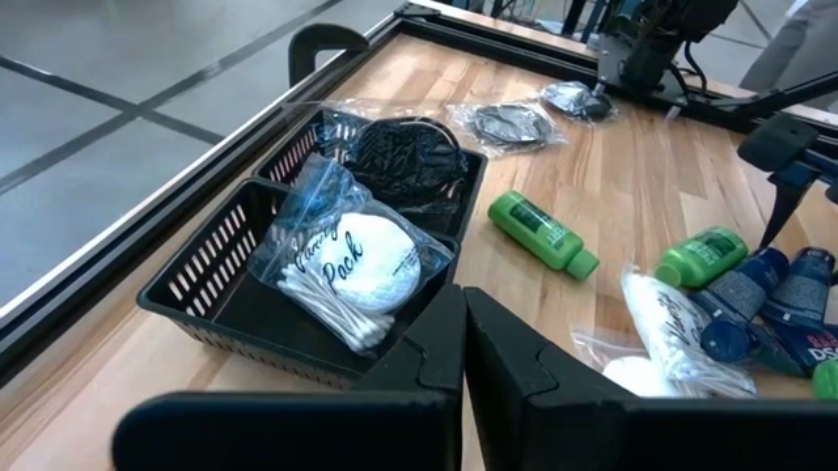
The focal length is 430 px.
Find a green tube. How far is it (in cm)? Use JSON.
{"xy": [547, 240], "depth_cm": 35.4}
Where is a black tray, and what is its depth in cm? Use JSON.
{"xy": [204, 292], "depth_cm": 27.1}
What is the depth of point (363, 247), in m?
0.27
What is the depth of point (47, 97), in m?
1.98
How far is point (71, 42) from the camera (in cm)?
237.9
